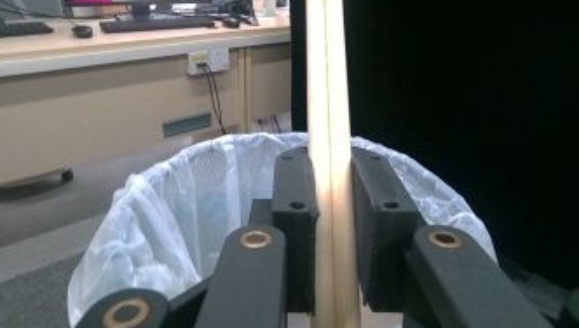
what depth is the chopsticks at <326, 124> at
Roughly is fine.
Answer:
approximately 12 centimeters
Is the surface at <128, 266> further away from the camera than the desk at <51, 98>?
Answer:
no
Can you tell how far the surface at <201, 4> is from the camera? Roughly is fine.
Answer:
approximately 176 centimeters
